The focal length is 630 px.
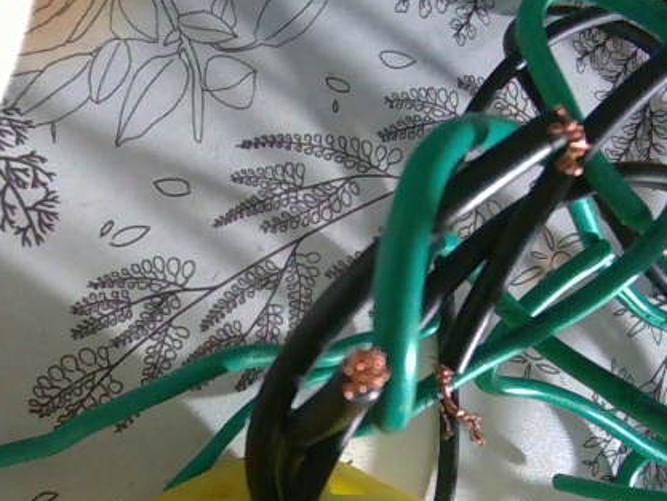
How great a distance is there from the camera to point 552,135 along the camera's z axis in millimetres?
59

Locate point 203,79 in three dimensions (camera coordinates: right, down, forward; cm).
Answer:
(-2.1, -2.8, 10.0)

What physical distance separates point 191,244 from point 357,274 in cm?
4.1

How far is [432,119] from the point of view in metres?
0.116

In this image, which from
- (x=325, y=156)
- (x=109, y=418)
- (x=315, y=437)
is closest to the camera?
(x=315, y=437)

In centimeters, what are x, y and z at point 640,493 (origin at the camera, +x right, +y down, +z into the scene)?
(5.2, 4.1, 11.0)

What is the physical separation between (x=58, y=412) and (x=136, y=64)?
0.054 meters

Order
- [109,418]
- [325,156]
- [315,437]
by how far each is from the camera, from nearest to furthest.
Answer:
[315,437], [109,418], [325,156]

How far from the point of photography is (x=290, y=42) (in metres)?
0.107

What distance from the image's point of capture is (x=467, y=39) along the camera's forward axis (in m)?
0.121

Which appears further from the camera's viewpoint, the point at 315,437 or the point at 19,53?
the point at 19,53

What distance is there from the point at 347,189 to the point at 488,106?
0.109ft

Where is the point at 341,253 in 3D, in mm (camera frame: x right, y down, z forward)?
(1, 1, 105)

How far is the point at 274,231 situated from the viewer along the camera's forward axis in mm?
101

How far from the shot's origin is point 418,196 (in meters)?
0.057

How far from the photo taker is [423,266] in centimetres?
5.6

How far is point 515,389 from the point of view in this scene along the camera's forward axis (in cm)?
11.1

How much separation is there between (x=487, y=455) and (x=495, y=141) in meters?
0.066

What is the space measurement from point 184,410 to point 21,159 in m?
0.045

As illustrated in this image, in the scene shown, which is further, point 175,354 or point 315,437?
point 175,354

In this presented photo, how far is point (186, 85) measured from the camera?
99 millimetres

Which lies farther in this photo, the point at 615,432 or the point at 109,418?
the point at 615,432
